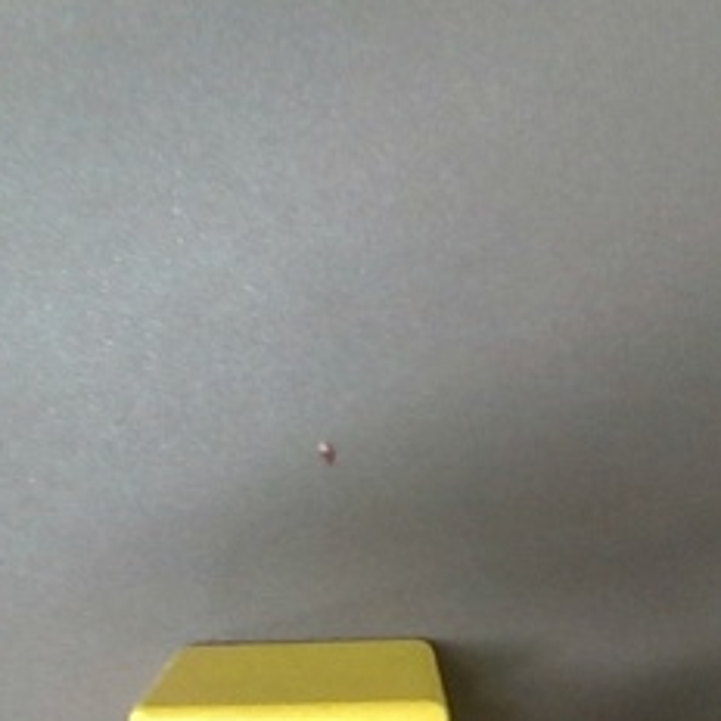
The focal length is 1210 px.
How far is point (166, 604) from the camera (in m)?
0.232
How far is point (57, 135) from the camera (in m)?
0.222
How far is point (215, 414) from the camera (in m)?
0.228
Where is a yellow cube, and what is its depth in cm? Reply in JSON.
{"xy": [290, 691], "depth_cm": 20.1}
